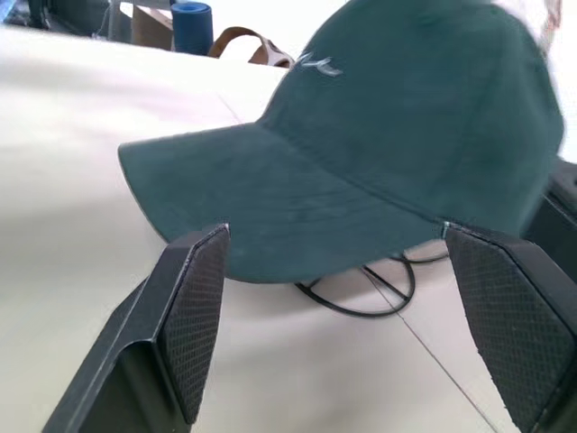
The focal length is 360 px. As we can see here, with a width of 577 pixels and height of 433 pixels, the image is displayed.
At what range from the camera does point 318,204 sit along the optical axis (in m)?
0.209

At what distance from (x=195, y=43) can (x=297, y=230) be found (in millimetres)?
986

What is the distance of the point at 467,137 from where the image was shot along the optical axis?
0.609ft

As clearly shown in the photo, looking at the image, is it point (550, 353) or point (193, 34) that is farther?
point (193, 34)

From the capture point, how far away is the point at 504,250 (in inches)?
2.91

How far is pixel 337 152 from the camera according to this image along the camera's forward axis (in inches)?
9.33

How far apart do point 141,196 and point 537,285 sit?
18.8cm

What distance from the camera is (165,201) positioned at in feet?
0.656

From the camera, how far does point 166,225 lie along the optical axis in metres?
0.181

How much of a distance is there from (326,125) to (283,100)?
51 millimetres

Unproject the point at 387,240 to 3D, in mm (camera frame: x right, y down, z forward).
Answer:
(53, 13, 185)

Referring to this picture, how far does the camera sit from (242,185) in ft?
0.725

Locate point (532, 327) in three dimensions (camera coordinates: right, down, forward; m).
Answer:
(0.045, 0.020, 0.064)

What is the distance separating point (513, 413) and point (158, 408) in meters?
0.068

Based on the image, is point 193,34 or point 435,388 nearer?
point 435,388

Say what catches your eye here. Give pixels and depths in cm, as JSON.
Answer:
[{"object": "hat stand", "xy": [380, 293], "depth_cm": 28.2}]

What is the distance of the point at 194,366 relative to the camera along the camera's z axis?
71 millimetres
